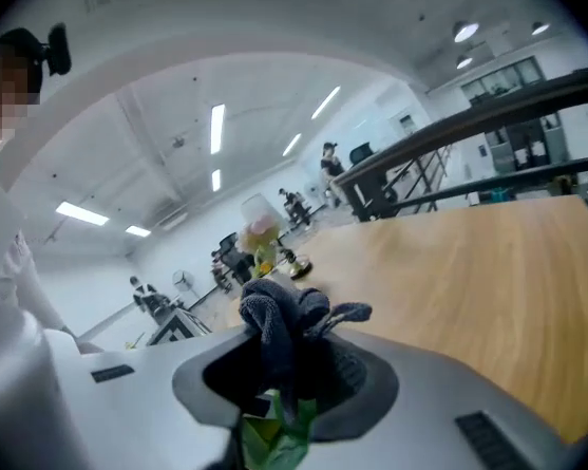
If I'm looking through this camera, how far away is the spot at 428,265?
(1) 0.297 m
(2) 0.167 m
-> 1
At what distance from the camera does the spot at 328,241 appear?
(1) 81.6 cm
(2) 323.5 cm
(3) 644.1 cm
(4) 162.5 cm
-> 1
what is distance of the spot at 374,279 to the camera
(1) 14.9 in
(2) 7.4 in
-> 1
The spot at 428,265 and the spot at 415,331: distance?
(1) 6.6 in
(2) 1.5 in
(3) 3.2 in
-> 1
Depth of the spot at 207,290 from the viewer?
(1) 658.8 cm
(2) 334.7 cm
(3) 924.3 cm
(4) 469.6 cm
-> 4
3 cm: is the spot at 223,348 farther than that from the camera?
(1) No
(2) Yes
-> 2
